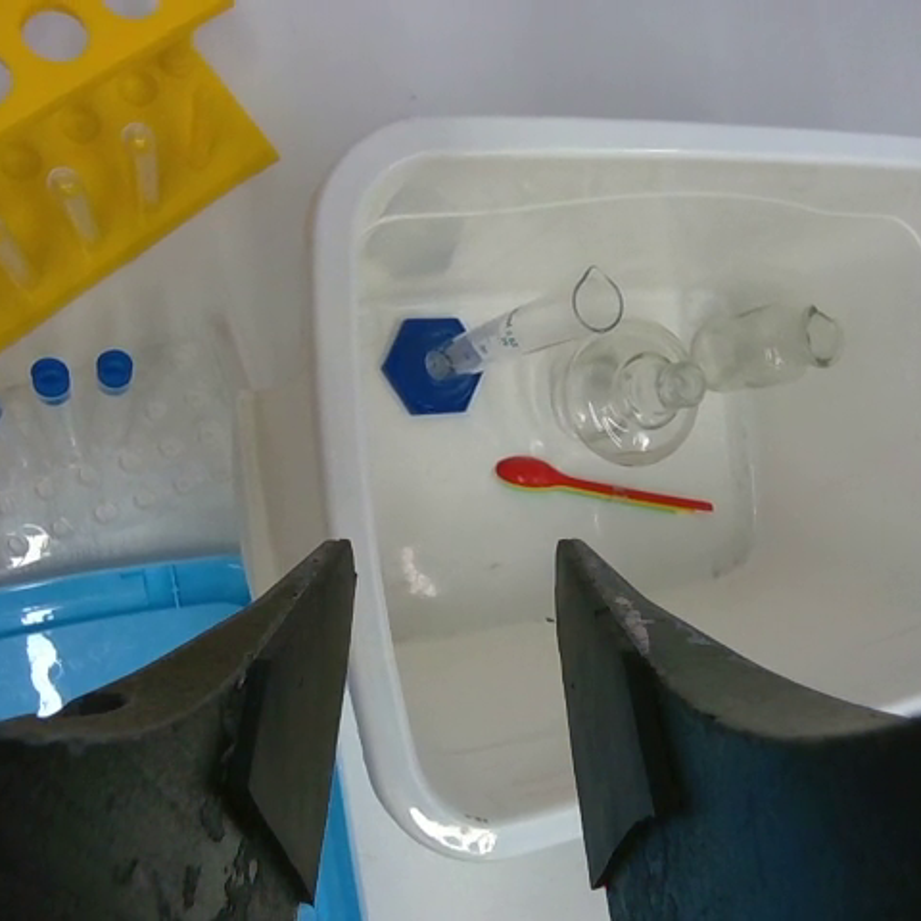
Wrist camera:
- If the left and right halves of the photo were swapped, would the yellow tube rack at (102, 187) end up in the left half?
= no
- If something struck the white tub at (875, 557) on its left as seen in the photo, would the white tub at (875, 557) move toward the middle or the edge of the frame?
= the edge
